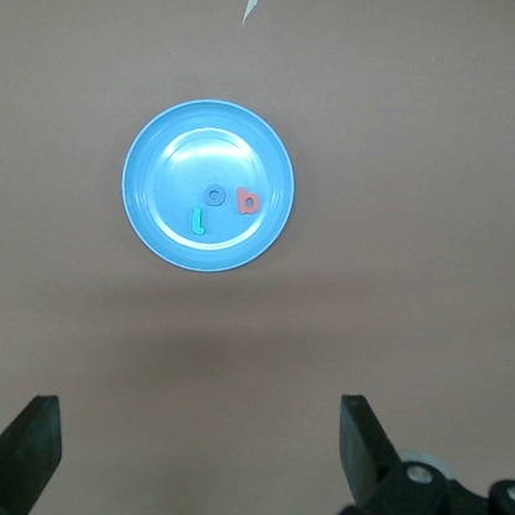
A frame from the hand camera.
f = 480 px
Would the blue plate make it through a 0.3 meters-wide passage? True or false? True.
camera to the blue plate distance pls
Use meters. 0.565 meters.
